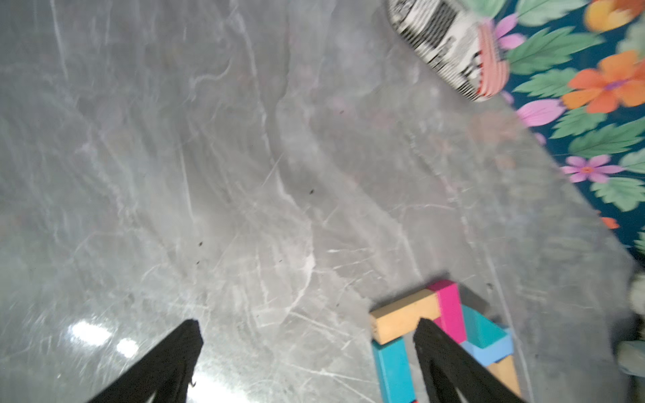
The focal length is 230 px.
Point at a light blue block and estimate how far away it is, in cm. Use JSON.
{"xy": [390, 357], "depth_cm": 21.8}
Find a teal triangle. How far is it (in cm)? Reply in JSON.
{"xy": [484, 332], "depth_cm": 23.6}
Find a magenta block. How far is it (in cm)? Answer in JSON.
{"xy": [451, 321], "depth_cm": 24.1}
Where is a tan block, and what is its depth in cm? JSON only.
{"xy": [395, 319], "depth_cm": 22.2}
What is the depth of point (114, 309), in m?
0.165
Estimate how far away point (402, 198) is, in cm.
24.6
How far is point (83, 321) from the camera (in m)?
0.159
